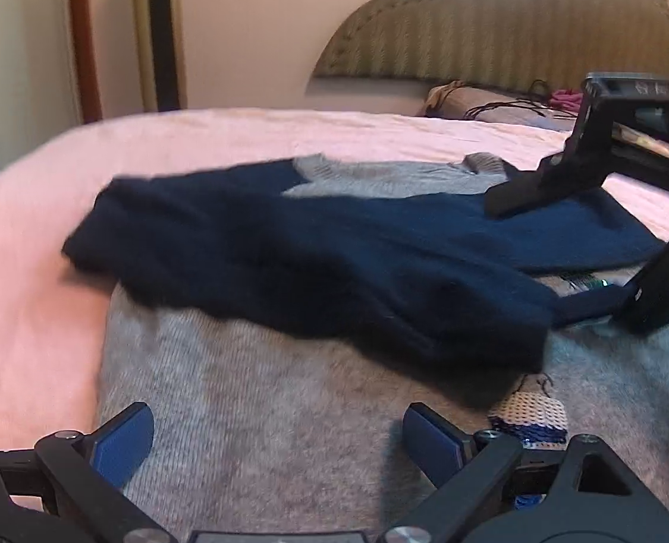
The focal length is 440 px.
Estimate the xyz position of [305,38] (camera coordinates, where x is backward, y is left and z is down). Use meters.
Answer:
(-1.200, 0.068, -0.689)

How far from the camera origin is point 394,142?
49.1cm

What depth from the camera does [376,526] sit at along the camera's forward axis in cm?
11.3

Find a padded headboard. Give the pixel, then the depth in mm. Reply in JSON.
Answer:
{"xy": [511, 38], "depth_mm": 1235}

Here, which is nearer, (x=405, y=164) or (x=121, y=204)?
(x=121, y=204)

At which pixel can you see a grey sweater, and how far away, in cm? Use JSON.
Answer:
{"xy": [285, 382], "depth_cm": 16.2}

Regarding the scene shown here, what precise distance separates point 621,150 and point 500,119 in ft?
3.016

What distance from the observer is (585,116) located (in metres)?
0.130

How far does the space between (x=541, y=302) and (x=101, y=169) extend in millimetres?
390

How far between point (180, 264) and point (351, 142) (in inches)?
12.24

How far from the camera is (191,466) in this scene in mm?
125

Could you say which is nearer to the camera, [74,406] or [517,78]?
[74,406]

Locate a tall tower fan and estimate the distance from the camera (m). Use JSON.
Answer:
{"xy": [160, 20], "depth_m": 0.940}

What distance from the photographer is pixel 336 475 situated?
128mm

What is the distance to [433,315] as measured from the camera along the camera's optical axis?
0.185 meters

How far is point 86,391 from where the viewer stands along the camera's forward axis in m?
0.149

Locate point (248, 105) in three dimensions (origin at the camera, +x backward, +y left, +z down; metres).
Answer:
(-1.284, 0.248, -0.509)

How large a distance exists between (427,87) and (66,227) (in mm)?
1284

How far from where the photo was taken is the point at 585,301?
202 mm

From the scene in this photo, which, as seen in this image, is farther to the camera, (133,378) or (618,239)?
(618,239)
